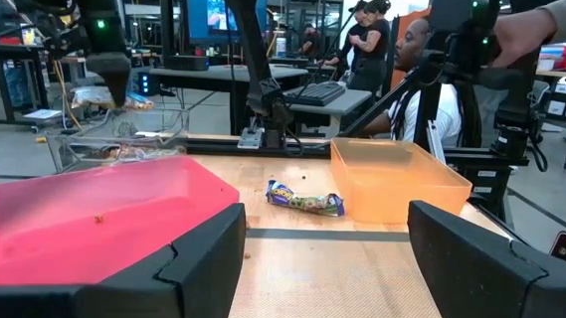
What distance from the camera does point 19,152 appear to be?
325.0 cm

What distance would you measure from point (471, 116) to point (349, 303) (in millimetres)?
1146

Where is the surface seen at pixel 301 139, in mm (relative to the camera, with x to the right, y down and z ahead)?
(52, -53, 877)

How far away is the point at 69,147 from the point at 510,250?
66.1 cm

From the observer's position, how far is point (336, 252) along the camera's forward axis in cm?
41.7

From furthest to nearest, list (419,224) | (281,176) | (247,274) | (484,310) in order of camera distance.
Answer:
(281,176), (247,274), (419,224), (484,310)

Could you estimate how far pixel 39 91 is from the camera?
13.836 ft

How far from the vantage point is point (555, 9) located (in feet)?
1.32

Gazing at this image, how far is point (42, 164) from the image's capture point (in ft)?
9.75

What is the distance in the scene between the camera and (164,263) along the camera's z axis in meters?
0.07

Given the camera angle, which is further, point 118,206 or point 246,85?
point 246,85

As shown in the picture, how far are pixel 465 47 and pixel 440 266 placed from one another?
446mm

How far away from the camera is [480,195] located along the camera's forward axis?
2.637 feet

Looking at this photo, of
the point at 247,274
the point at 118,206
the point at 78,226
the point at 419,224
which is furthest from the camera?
the point at 118,206

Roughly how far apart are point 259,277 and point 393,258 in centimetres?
17.2

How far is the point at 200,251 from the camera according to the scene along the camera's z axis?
2.80 inches

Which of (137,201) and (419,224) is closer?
(419,224)

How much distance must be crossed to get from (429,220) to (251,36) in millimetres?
643

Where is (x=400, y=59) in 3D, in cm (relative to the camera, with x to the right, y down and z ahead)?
(50.8, -43.2, 136.2)

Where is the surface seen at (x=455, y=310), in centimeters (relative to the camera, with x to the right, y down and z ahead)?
(4.3, 3.8, 7.9)

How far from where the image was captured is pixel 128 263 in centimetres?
38.3

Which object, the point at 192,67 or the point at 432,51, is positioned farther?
the point at 192,67

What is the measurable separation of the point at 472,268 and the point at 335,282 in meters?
0.32
